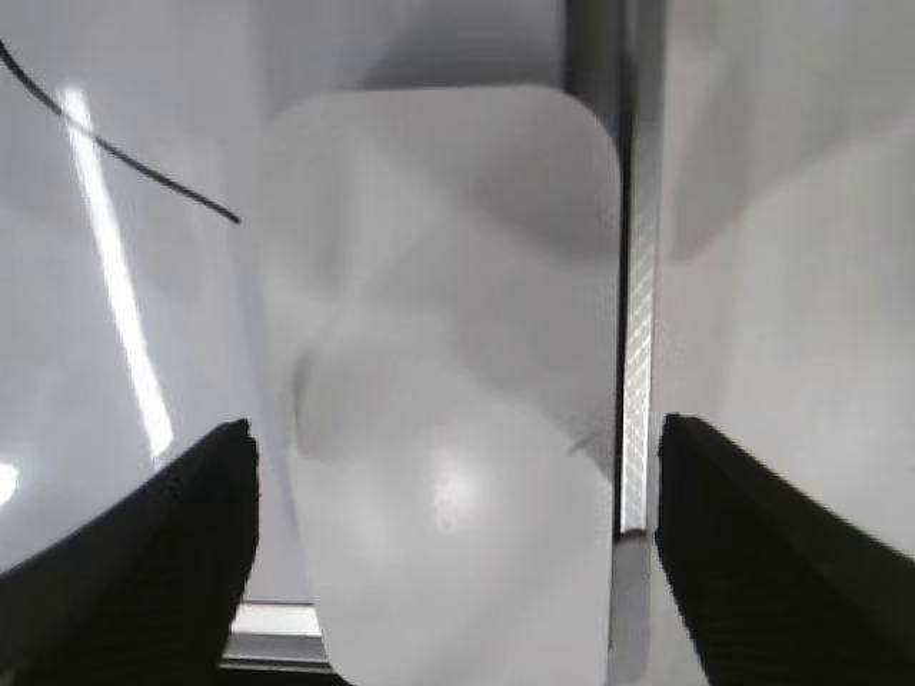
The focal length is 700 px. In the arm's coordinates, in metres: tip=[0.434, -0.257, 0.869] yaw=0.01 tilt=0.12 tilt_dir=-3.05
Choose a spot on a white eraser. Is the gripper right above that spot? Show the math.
White eraser: pixel (442, 313)
Spot straight below the gripper: (457, 443)
Offset right in the picture ≈ -0.003 m
Offset up in the picture ≈ 0.024 m
Picture right, in the arm's axes = (cos(yaw), sin(yaw)) = (cos(0.01), sin(0.01)) = (1.000, 0.010)
Picture up, in the arm's axes = (-sin(yaw), cos(yaw)) = (-0.010, 1.000)
Move = offset right × picture right + offset up × picture up = -0.003 × (1.000, 0.010) + 0.024 × (-0.010, 1.000) = (-0.003, 0.024) m
Goal = tip + move = (0.434, -0.257) + (-0.003, 0.024) = (0.431, -0.233) m
Length of the move = √((-0.003)² + 0.024²) = 0.024 m
Lined up (within 0.02 m)? 0.024 ≥ 0.02, so no
